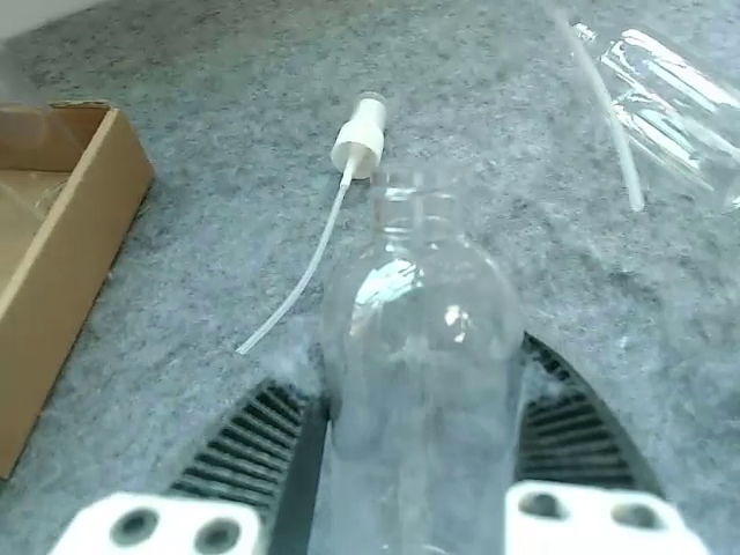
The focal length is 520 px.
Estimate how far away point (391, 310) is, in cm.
9.6
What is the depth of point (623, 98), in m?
0.258
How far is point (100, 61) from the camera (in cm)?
32.2
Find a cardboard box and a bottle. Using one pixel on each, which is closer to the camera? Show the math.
Cardboard box: pixel (58, 257), depth ≈ 19.9 cm
Bottle: pixel (422, 330), depth ≈ 9.6 cm
Comparison: 9.6 < 19.9
Closer to the camera: bottle
